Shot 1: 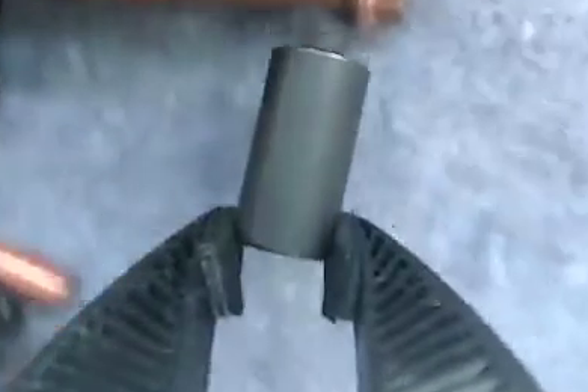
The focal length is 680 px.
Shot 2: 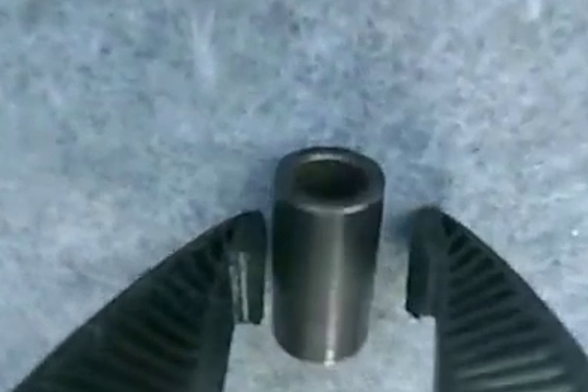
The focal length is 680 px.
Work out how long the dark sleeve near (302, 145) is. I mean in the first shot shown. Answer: 3.5 centimetres.
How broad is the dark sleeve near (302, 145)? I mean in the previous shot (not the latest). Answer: 1.7 centimetres.
